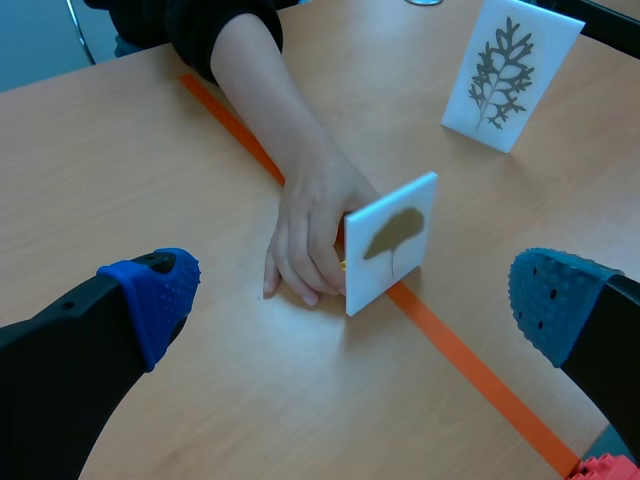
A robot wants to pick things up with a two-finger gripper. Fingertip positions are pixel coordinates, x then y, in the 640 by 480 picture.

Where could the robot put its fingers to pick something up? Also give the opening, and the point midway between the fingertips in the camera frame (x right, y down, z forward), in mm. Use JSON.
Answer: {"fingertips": [[386, 191], [433, 235]], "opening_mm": 53, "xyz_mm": [65, -27, 301]}

